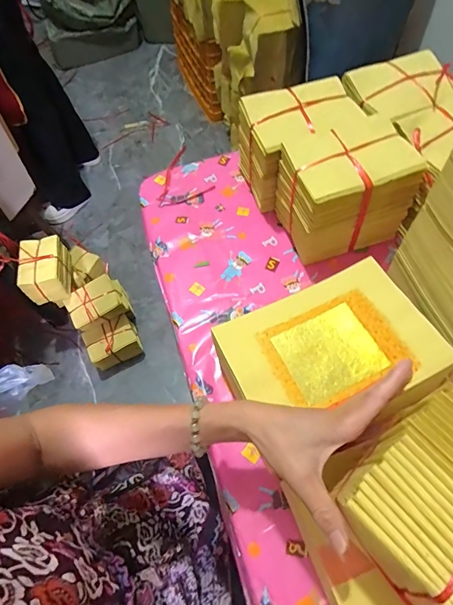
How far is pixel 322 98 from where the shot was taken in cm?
55.1

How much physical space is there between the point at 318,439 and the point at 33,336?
1.344 meters

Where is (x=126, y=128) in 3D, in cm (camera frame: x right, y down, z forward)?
(-50.4, -87.7, 184.0)

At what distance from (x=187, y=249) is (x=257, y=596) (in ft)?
1.516

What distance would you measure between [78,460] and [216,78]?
1.706 m

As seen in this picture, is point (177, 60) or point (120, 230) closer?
point (120, 230)

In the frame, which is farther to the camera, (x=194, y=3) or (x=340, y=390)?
(x=194, y=3)

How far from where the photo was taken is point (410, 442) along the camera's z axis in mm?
277

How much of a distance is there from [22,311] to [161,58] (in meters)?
1.615

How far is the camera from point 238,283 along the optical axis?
56.8cm

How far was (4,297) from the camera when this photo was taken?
1.331m

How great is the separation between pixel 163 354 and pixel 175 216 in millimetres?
772

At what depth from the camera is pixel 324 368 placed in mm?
416

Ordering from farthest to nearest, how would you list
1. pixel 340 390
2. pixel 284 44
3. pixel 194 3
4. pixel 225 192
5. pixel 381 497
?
1. pixel 194 3
2. pixel 284 44
3. pixel 225 192
4. pixel 340 390
5. pixel 381 497

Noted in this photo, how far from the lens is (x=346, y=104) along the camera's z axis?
53.3 cm

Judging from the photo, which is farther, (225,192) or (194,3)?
(194,3)

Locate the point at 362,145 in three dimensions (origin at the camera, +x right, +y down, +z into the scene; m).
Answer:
(0.182, -0.209, 0.487)

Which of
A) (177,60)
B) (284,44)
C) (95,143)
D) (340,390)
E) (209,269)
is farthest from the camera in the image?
(177,60)

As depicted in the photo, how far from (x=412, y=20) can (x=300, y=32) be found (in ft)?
1.084

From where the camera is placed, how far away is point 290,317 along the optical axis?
449mm

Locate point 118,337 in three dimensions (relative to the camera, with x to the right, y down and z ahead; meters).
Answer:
(-0.360, 0.118, 1.222)

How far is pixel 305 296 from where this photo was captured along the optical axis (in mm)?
463

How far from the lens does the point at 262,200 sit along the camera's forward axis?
0.609 m
